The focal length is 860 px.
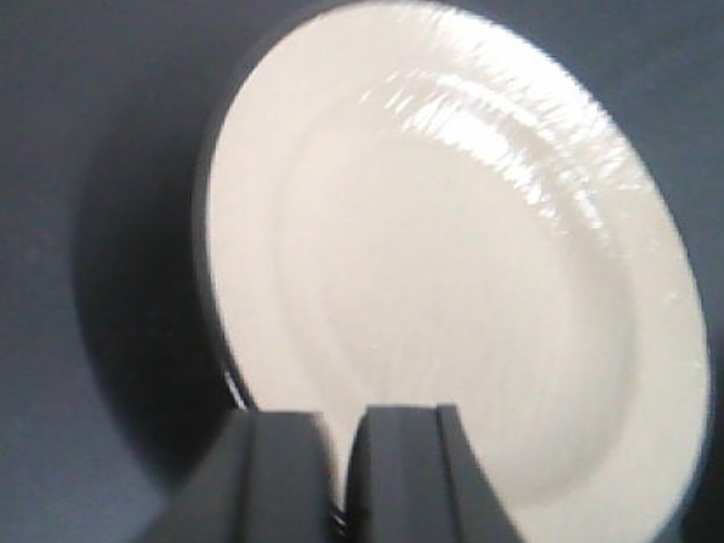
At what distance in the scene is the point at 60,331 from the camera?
10.96 inches

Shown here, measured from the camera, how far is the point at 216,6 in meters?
0.361

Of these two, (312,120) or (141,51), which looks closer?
(312,120)

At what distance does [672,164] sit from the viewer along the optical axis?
48.4cm

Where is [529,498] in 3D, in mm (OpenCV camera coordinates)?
(57, 77, 297)

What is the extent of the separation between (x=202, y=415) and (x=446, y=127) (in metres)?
0.141

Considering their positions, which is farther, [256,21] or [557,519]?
[256,21]

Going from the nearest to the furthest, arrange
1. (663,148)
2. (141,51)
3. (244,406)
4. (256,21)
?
1. (244,406)
2. (141,51)
3. (256,21)
4. (663,148)

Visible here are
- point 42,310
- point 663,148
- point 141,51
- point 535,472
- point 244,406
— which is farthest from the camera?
point 663,148

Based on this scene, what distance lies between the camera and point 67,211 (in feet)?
0.966

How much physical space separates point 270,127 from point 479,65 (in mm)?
107

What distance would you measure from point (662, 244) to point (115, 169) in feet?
0.711

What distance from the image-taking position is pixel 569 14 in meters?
0.487

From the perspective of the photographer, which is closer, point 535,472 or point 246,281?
point 246,281

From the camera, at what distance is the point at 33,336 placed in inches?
10.78

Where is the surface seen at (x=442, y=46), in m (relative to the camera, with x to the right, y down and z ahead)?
(0.031, -0.087, 0.330)

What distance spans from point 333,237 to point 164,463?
9.3 centimetres

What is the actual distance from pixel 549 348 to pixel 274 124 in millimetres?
135

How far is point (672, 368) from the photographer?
329 millimetres

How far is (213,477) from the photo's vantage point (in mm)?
95

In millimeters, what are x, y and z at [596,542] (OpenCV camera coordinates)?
(77, 90, 291)

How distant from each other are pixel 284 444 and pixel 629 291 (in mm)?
270

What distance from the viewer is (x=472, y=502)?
0.310 ft
